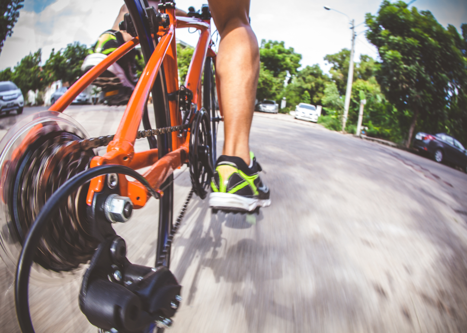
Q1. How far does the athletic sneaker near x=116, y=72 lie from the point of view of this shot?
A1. 90.9 centimetres

